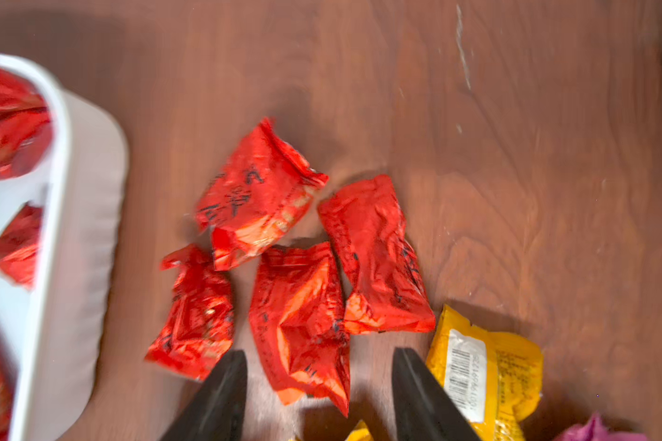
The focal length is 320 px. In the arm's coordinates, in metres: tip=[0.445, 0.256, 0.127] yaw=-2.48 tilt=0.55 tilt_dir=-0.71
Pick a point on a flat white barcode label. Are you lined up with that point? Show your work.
Flat white barcode label: at (463, 366)
Going straight down, the gripper lands at: (344, 291)
Gap right in the picture ≈ 0.066 m
Gap up in the picture ≈ -0.031 m
Picture right, in the arm's axes = (cos(yaw), sin(yaw)) = (cos(-2.48), sin(-2.48)) = (-0.789, -0.614)
Picture up, in the arm's axes = (-sin(yaw), cos(yaw)) = (0.614, -0.789)
Move = gap right × picture right + gap up × picture up = 0.066 × (-0.789, -0.614) + (-0.031) × (0.614, -0.789) = (-0.071, -0.016) m
Goal = tip + move = (0.445, 0.256) + (-0.071, -0.016) = (0.374, 0.240) m
Distance to move = √((-0.071)² + (-0.016)²) = 0.073 m
Lined up (within 0.02 m)? 0.073 ≥ 0.02, so no
